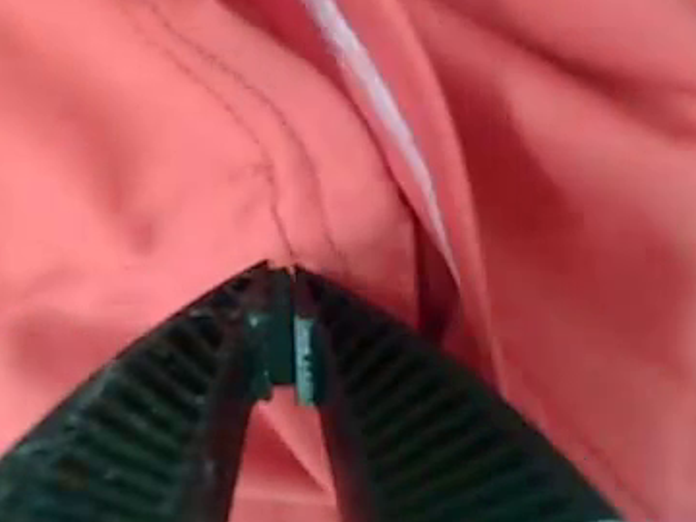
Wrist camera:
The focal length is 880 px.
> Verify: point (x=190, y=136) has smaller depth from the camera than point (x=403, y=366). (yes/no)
no
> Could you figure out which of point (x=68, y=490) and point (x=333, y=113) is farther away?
Point (x=333, y=113) is the more distant one.
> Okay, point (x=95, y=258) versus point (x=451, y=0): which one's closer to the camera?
Looks like point (x=451, y=0).
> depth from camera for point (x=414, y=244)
About 5.2 inches.
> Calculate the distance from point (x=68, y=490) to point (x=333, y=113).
Just about 2.4 inches.
